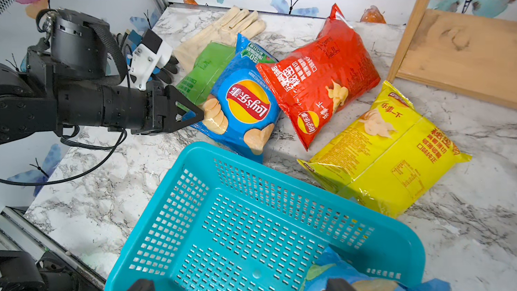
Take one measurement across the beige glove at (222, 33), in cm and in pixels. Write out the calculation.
Actual span ≈ 24.4 cm
Opposite edges: (178, 59), (257, 13)
Span in the image = √((257 - 178)² + (59 - 13)²) = 91 px
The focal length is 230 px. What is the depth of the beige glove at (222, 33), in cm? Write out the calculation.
Depth = focal length × actual span / span in the image = 230 × 24.4 / 91 = 61.7 cm
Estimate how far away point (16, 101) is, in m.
0.210
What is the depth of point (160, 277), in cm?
40.1
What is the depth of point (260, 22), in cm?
61.7
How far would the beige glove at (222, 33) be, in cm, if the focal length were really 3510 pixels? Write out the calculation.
Depth = focal length × actual span / span in the image = 3510 × 24.4 / 91 = 941.1 cm
